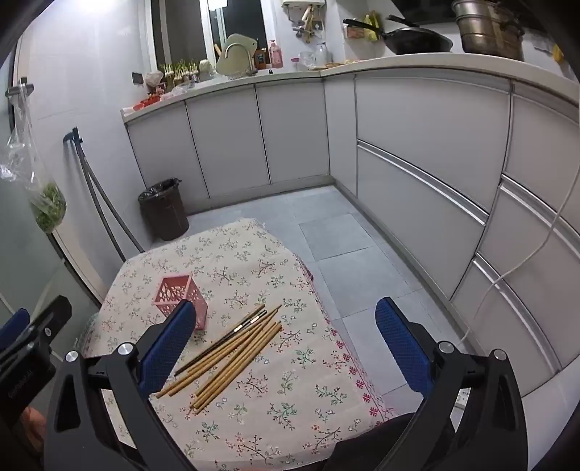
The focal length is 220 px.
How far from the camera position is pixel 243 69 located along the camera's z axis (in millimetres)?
1277

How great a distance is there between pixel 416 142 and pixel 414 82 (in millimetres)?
201

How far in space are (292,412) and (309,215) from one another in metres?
1.058

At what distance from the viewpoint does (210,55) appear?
1295 millimetres

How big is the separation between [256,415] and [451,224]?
668mm

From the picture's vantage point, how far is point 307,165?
140.0 cm

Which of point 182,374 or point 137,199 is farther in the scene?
point 137,199

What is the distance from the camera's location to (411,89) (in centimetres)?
49.5

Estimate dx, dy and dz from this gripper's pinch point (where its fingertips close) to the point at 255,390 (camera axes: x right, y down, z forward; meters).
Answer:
(-0.054, 0.220, 0.184)

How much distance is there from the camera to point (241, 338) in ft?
1.307

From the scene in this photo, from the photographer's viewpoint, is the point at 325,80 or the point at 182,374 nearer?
the point at 182,374

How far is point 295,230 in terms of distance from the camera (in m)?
1.136

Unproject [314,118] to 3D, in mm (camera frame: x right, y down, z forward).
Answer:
(174, -741, 1216)

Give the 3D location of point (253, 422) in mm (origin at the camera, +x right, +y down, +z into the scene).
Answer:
(-52, 292, 264)

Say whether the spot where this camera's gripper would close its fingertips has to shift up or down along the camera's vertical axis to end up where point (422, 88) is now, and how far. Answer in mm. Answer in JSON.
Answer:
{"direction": "up", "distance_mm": 475}

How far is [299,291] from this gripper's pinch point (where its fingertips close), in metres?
0.359

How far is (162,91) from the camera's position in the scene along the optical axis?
1298mm

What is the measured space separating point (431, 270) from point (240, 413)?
713 mm

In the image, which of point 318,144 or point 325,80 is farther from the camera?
point 318,144

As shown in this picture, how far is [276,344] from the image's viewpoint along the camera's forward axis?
0.386 meters

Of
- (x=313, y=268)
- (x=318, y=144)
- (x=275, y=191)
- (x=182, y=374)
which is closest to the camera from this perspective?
(x=182, y=374)

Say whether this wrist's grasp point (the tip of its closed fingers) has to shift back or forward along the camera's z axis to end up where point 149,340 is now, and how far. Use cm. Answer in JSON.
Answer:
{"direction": "back", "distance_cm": 5.9}

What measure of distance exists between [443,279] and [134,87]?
2017 millimetres

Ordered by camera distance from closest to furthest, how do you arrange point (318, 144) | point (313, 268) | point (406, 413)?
1. point (406, 413)
2. point (313, 268)
3. point (318, 144)

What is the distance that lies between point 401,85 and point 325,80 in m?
0.706

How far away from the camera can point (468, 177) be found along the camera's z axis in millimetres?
409

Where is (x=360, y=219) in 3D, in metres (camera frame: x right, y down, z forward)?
(0.397, -0.110, 1.156)
